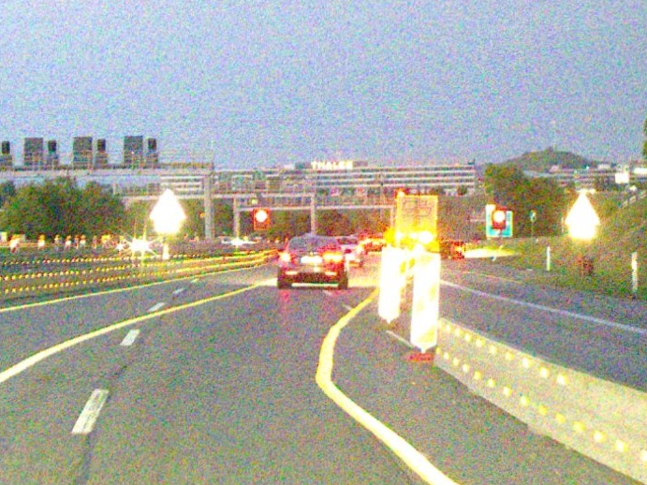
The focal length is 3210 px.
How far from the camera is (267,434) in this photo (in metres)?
23.5

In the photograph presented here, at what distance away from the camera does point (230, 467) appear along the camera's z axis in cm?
2019

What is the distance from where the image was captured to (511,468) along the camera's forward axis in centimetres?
2058

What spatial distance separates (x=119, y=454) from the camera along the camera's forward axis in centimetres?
2105

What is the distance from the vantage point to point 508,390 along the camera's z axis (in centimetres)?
2887

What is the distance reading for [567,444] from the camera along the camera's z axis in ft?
74.2

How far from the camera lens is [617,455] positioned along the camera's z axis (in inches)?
832

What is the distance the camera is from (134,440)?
22.7 meters

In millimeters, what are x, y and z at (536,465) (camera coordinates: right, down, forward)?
(1375, 1432, 20792)

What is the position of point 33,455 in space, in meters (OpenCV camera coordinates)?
(-1.90, 1.38, 20.93)

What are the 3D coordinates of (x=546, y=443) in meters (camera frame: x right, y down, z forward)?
(1.56, 1.40, 22.63)

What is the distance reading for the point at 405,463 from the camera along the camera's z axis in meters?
20.8

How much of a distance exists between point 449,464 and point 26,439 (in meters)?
3.45
